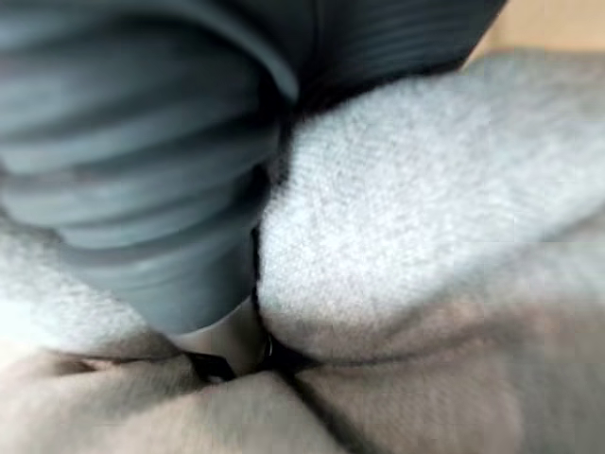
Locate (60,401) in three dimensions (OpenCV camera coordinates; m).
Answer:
(-0.057, 0.039, 0.068)

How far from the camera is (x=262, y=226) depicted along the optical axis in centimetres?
6.4

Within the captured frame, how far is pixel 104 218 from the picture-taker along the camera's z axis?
4.5 centimetres

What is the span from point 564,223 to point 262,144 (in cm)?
5.9

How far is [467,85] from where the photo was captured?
7.8cm

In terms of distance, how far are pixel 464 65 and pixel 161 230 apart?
0.303 feet

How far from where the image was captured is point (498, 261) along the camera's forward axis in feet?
0.204

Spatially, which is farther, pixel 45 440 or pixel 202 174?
pixel 45 440

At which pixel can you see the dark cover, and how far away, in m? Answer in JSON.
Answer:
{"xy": [142, 142], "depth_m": 0.039}

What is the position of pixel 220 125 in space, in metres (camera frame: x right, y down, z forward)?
(-0.011, -0.017, 0.044)

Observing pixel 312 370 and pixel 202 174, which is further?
pixel 312 370

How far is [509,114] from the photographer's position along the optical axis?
0.180ft

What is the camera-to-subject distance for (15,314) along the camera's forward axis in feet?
0.221

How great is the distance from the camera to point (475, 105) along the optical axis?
6.9 centimetres

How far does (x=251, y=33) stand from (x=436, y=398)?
7.6 centimetres

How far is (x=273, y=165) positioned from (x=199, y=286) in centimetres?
3.0

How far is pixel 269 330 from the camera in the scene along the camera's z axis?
0.241 feet

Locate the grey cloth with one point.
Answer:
(406, 217)
